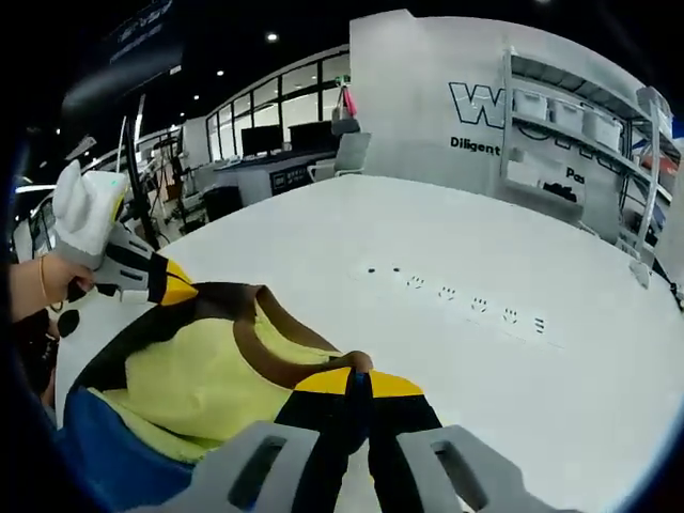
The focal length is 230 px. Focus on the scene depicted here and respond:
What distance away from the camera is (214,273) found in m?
0.305

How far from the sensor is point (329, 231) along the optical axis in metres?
0.411

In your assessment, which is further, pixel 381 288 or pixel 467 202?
pixel 467 202

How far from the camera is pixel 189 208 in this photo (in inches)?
123.11

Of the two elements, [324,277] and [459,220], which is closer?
[324,277]

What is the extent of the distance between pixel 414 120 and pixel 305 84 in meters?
2.269

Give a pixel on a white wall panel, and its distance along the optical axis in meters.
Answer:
(450, 95), 1.639 meters

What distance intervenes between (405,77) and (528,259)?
2.424m

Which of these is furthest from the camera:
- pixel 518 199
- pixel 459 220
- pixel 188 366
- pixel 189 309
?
pixel 518 199

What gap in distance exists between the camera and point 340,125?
204.0 centimetres

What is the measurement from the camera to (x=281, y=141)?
2.489m

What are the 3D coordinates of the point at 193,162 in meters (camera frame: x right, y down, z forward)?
(-4.230, -2.755, 4.306)

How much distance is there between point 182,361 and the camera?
0.154 metres

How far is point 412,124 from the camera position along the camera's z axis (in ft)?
6.485

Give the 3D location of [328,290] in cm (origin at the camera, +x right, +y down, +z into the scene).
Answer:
(-3.2, 2.6, 26.8)

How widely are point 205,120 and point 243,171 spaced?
15.591 ft

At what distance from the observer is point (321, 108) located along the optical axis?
286.8 cm

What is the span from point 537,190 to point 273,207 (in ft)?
5.716
